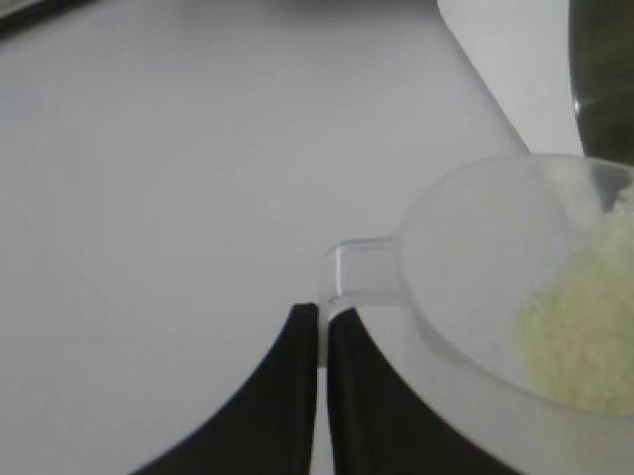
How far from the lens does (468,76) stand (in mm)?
702

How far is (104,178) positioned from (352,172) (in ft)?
1.06

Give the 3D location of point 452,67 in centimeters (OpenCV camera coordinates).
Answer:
(19.1, -24.0, 71.8)

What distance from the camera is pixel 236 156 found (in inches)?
26.13

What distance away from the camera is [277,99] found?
2.370 ft

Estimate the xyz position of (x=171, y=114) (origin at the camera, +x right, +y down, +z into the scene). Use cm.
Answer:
(-20.8, -17.6, 73.3)

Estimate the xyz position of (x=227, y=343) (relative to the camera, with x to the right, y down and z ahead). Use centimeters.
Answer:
(-8.9, 10.5, 51.5)

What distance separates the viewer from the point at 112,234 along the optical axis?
0.61m

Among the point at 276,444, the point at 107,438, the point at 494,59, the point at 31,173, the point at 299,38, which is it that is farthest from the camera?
the point at 299,38

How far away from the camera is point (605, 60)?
217 mm

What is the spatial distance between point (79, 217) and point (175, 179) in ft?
0.40

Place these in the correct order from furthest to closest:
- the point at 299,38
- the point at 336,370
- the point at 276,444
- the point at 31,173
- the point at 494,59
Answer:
1. the point at 299,38
2. the point at 31,173
3. the point at 494,59
4. the point at 336,370
5. the point at 276,444

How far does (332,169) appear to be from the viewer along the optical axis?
0.63m

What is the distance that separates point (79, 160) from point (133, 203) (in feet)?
0.42

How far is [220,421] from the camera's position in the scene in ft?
0.25

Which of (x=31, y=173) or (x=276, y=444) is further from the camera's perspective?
(x=31, y=173)

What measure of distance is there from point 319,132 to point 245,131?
101 mm

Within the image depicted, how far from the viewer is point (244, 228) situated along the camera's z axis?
0.59 m

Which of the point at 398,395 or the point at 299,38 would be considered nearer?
the point at 398,395

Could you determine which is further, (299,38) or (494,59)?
(299,38)

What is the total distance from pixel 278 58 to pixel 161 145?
0.755 ft

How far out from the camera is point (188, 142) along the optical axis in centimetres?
69.2

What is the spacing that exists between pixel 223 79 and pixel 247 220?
0.919ft
